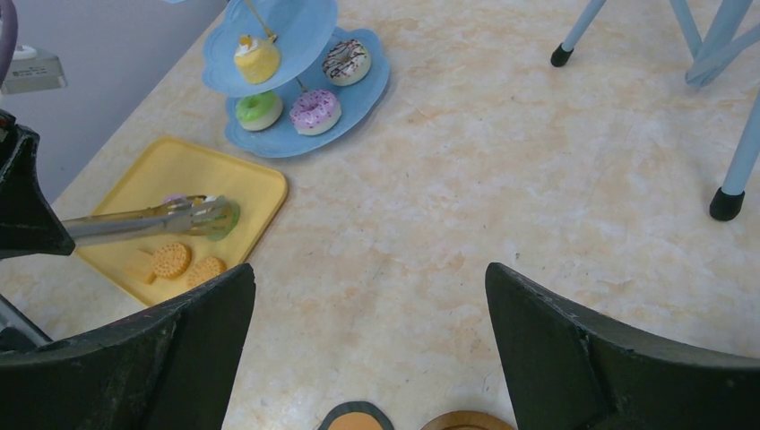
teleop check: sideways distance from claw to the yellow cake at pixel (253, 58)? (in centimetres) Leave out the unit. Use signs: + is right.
-14.5
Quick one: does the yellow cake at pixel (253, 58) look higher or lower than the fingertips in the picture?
Higher
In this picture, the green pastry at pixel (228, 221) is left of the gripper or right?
left
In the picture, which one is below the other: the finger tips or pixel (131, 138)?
The finger tips
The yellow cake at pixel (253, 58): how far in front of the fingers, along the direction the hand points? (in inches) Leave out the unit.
14.0
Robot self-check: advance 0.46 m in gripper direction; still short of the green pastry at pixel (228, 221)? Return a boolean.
False
